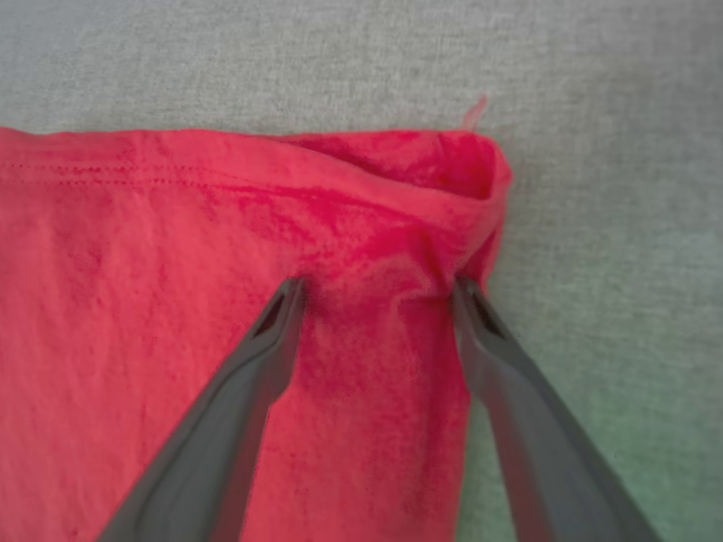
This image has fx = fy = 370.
- depth to the spot at [400, 324] (cm): 10
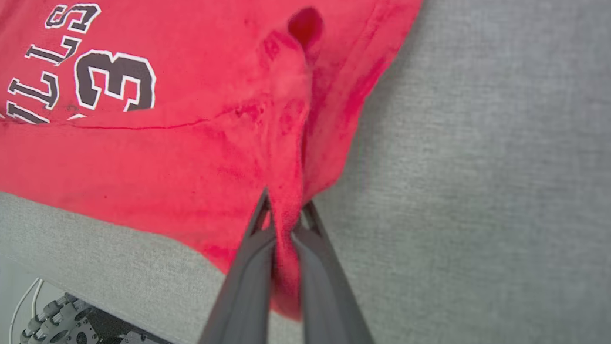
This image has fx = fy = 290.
- depth to the spot at [139, 74] (cm): 18
